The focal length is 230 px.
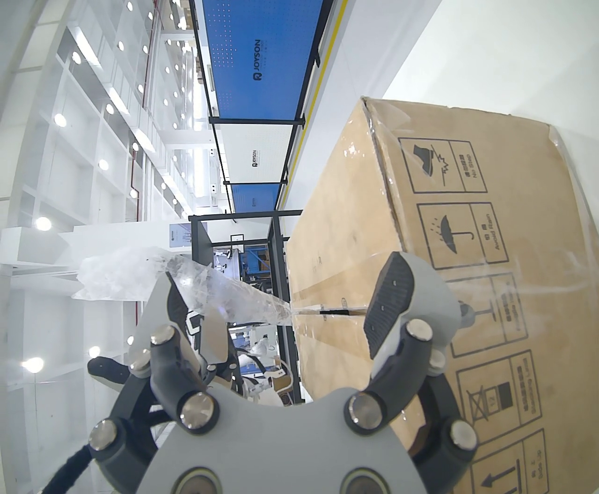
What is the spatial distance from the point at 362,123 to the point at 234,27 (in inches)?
97.92

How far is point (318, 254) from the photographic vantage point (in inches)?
9.19

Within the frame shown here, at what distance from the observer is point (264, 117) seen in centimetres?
267.5

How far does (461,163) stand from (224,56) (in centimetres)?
264.8

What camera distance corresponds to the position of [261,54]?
6.520 feet

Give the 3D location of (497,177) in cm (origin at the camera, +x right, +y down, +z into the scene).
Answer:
(12.7, -4.8, 12.9)

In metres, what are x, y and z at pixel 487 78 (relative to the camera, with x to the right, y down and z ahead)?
(0.186, -0.168, 0.188)

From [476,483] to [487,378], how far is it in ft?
0.15

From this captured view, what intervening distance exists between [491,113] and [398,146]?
3.59 inches

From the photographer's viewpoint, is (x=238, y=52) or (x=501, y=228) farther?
(x=238, y=52)

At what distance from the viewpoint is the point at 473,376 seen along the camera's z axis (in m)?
0.10

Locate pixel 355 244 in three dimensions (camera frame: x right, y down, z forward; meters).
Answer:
(0.045, -0.006, 0.157)

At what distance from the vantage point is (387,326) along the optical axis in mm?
80

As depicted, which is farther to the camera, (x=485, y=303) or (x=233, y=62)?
(x=233, y=62)

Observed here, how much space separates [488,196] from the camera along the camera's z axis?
0.408 feet

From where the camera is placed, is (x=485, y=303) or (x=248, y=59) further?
(x=248, y=59)

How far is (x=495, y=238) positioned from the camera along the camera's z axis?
119 millimetres

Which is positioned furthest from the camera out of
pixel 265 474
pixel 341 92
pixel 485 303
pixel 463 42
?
pixel 341 92

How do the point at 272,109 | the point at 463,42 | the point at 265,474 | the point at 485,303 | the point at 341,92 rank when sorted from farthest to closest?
the point at 272,109, the point at 341,92, the point at 463,42, the point at 485,303, the point at 265,474

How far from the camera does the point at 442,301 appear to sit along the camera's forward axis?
0.245 ft

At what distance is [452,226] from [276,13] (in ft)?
8.25

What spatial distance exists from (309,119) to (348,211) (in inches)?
115.59

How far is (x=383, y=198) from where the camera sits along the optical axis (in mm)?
120
